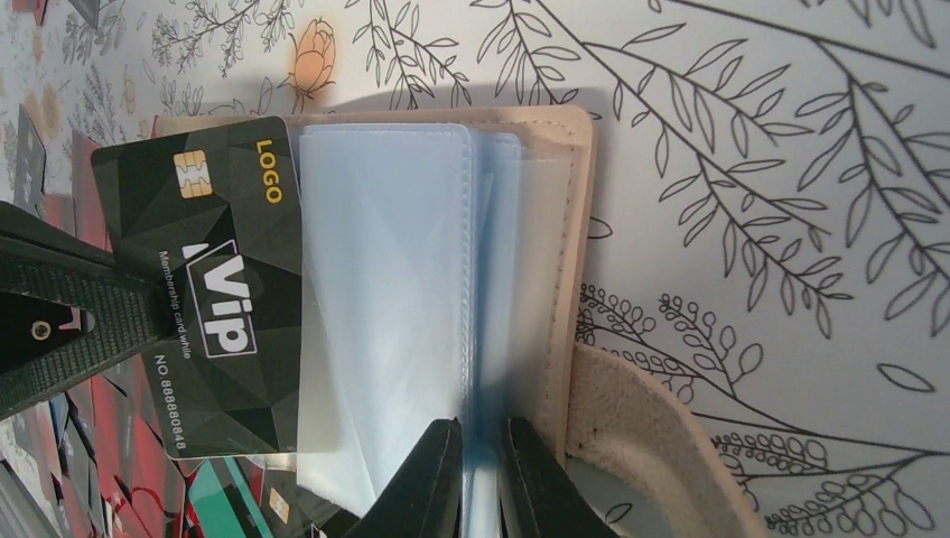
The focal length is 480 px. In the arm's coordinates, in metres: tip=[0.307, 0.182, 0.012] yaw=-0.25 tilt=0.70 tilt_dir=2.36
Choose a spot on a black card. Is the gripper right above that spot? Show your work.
Black card: at (213, 293)
Where the gripper would land: (489, 442)
Gap right in the picture ~ -0.073 m
Gap up in the picture ~ 0.027 m
Picture right, in the arm's axes = (cos(yaw), sin(yaw)) = (cos(-0.25), sin(-0.25)) = (0.969, -0.247)
Picture up, in the arm's axes = (-sin(yaw), cos(yaw)) = (0.247, 0.969)
Move = gap right * picture right + gap up * picture up = -0.073 * (0.969, -0.247) + 0.027 * (0.247, 0.969) = (-0.064, 0.044) m
Target = tip + move = (0.307, 0.182) + (-0.064, 0.044) = (0.243, 0.226) m
Distance to move = sqrt((-0.064)**2 + 0.044**2) = 0.078 m
Lined up (within 0.02 m)? 0.078 >= 0.02, so no
